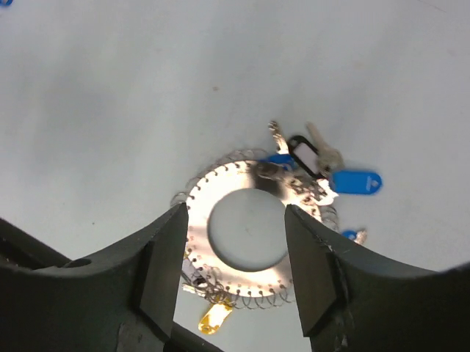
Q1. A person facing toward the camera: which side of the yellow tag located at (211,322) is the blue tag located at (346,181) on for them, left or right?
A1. Left

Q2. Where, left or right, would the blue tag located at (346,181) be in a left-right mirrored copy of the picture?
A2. Left

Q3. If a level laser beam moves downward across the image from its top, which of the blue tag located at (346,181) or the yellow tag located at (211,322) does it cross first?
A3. The blue tag

